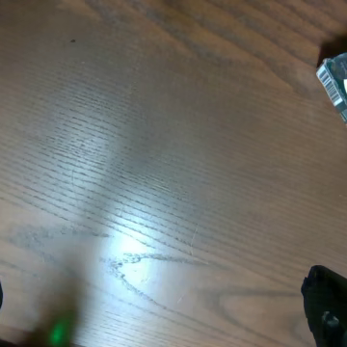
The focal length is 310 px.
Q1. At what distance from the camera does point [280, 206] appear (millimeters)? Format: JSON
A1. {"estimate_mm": 300}

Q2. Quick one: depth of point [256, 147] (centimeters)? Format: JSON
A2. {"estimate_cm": 27.7}

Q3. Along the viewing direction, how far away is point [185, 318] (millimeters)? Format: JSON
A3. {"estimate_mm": 350}

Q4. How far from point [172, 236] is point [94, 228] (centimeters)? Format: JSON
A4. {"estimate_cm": 7.8}

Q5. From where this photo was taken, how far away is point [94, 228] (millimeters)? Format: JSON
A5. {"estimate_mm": 301}

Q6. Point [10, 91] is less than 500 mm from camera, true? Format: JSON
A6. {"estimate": true}

